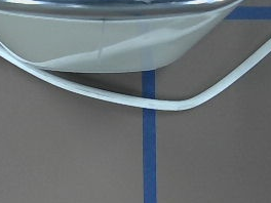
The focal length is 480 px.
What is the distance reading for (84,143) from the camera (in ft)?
1.160

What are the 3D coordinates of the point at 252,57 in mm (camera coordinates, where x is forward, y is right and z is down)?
(363, 87, -33)

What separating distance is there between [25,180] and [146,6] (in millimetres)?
208

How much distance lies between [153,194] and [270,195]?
0.089 meters

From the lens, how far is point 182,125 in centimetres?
36.2

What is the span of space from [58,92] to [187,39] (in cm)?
13.7

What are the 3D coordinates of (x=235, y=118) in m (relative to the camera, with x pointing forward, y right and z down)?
(0.365, 0.076, 0.013)

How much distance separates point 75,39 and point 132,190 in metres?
0.161

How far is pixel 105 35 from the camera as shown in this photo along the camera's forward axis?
21.6cm

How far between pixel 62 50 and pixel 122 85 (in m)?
0.107

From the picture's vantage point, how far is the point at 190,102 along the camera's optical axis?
0.359 meters

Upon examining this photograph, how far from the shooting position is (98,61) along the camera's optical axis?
0.294 m

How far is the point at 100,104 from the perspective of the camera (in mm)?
357

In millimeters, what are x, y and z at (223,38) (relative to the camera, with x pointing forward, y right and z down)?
(369, 66, -47)

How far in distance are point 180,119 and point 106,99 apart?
0.058m

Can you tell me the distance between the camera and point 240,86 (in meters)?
0.368

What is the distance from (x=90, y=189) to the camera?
351 millimetres

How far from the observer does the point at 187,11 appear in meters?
0.187
